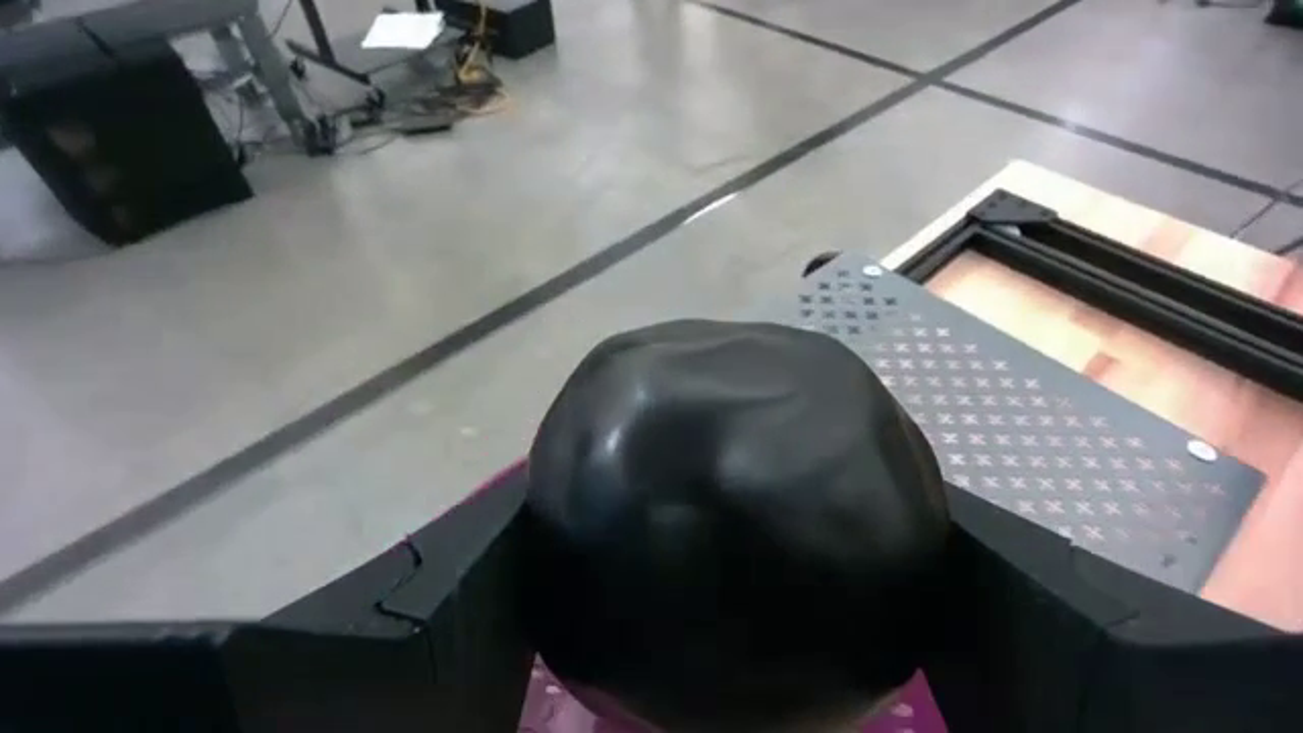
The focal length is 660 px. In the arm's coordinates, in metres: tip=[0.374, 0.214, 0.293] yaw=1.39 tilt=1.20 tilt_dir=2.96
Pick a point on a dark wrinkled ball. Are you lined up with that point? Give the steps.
Dark wrinkled ball: at (740, 522)
Spot straight below the gripper: (718, 487)
Error right in the picture: about -0.001 m
Error up in the picture: about -0.028 m
Picture right, in the arm's axes = (cos(yaw), sin(yaw)) = (cos(1.39), sin(1.39)) = (0.180, 0.984)
Picture up, in the arm's axes = (-sin(yaw), cos(yaw)) = (-0.984, 0.180)
Move = error right * picture right + error up * picture up = -0.001 * (0.180, 0.984) + (-0.028) * (-0.984, 0.180) = (0.027, -0.006) m
Goal = tip + move = (0.374, 0.214) + (0.027, -0.006) = (0.401, 0.208) m
Distance to move = sqrt(0.027^2 + (-0.006)^2) = 0.028 m
Lined up (within 0.02 m)? 0.028 >= 0.02, so no
